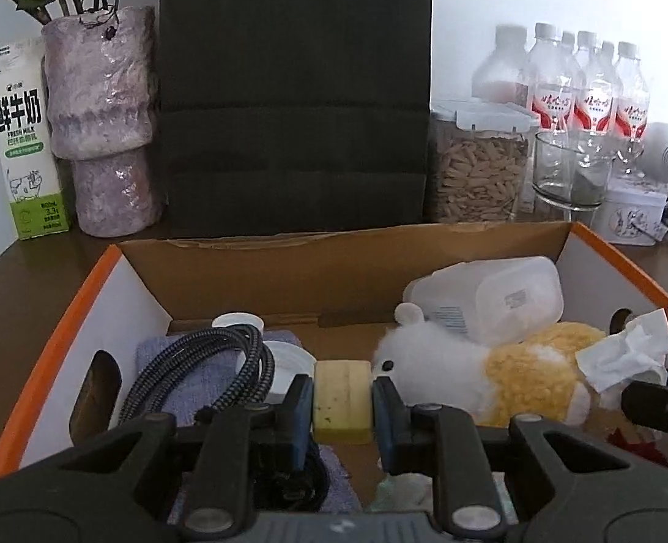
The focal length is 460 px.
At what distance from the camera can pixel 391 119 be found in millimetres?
401

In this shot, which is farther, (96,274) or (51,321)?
(51,321)

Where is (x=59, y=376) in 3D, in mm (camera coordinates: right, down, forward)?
(-125, 48, 177)

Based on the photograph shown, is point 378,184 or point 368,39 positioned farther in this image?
point 378,184

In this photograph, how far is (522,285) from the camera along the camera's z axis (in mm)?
235

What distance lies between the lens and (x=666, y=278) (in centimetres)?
37.7

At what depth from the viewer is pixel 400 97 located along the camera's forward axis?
1.281 ft

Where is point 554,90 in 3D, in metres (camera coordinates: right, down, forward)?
(0.249, -0.206, 0.446)

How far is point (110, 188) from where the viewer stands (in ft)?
1.434

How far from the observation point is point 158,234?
1.523 feet

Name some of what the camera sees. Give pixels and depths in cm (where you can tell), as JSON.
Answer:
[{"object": "milk carton", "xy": [27, 146], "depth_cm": 41.8}, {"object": "clear plastic container", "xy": [495, 295]}, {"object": "small pale yellow block", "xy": [341, 398], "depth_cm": 12.9}, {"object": "black paper bag", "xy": [297, 72], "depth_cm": 38.8}, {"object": "seed jar", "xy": [478, 171], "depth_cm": 43.3}, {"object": "coiled black cable", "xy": [200, 371]}]

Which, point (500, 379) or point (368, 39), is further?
point (368, 39)

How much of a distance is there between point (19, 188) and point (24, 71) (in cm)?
13.6

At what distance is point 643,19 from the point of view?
1.422 ft

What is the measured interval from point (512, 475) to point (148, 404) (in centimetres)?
18.3

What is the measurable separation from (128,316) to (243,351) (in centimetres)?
9.7

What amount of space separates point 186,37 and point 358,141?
0.631ft

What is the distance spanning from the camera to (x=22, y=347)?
0.963ft
